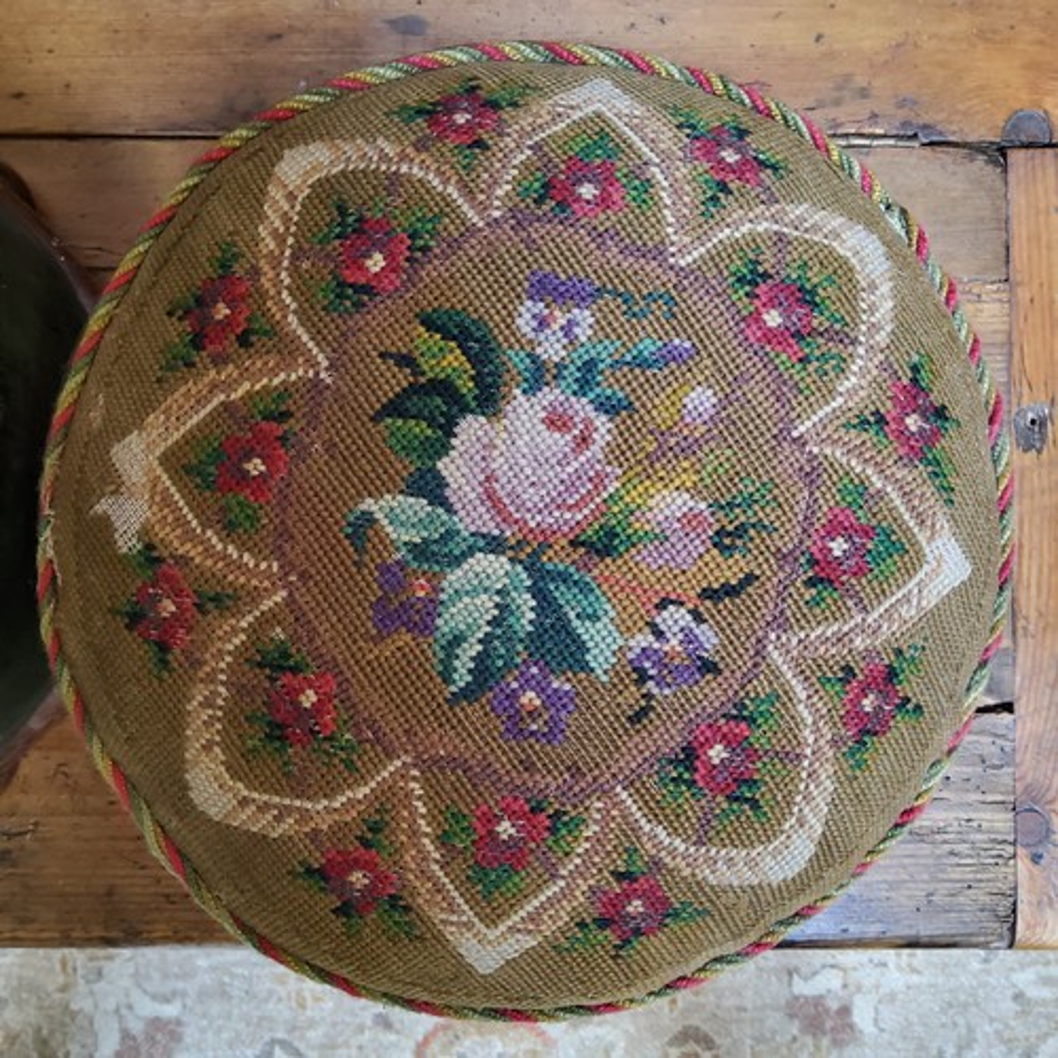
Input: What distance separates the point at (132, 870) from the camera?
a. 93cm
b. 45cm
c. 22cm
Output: a. 93cm
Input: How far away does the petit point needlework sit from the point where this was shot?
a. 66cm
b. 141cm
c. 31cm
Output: a. 66cm
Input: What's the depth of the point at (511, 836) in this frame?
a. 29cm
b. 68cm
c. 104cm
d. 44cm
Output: b. 68cm
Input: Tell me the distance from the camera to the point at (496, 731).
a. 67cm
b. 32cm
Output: a. 67cm
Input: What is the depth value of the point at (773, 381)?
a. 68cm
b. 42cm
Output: a. 68cm
